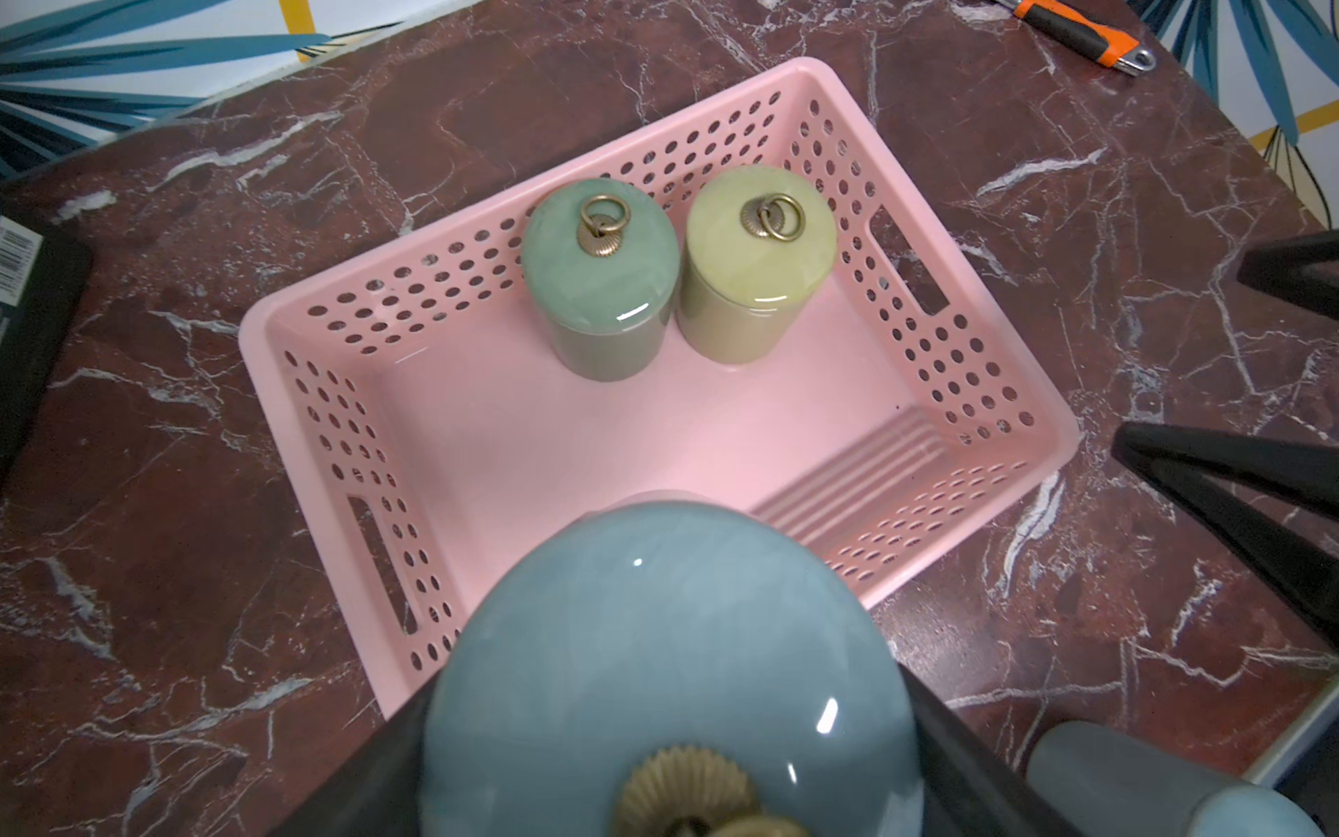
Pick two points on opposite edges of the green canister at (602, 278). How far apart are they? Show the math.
Real span ≈ 7.6 cm
Edge pixels: (536, 304), (680, 249)
Apparent span = √((680 - 536)² + (304 - 249)²) = 154 px
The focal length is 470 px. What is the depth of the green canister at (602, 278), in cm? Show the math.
Depth = focal length × real span / apparent span = 470 × 7.6 / 154 = 23.2 cm
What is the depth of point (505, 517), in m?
0.284
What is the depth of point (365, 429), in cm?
26.3
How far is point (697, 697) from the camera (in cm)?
6.3
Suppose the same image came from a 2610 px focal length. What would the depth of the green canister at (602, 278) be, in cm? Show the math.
Depth = focal length × real span / apparent span = 2610 × 7.6 / 154 = 128.8 cm
